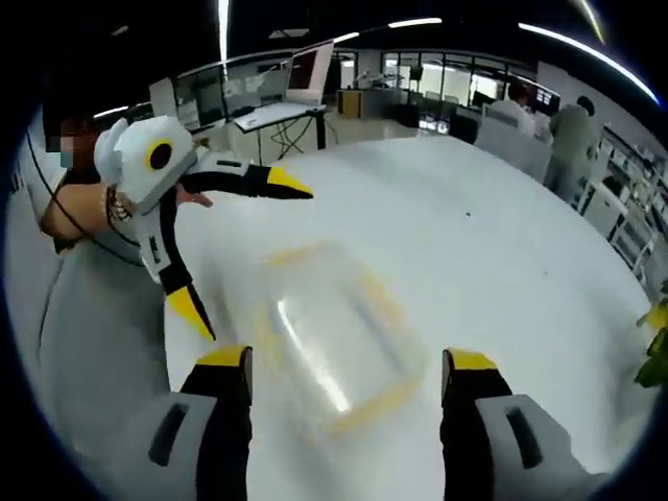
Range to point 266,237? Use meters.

Point 266,237 sits about 0.369 m away.

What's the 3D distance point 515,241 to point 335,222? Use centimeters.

36.9 cm

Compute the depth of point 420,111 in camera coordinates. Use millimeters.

3945 mm, roughly.

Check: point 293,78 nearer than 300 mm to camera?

No.

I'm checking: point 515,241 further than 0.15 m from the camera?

Yes.

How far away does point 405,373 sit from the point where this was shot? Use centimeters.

It's 20.7 cm away.

